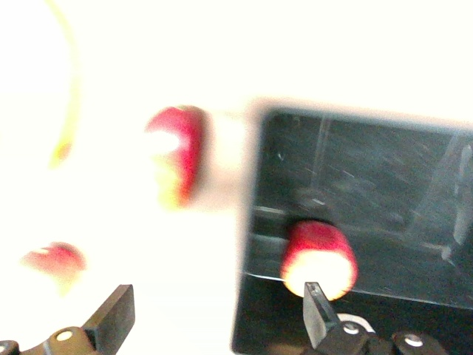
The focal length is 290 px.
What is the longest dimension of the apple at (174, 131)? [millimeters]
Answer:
approximately 94 mm
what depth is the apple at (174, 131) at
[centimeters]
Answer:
approximately 24 cm
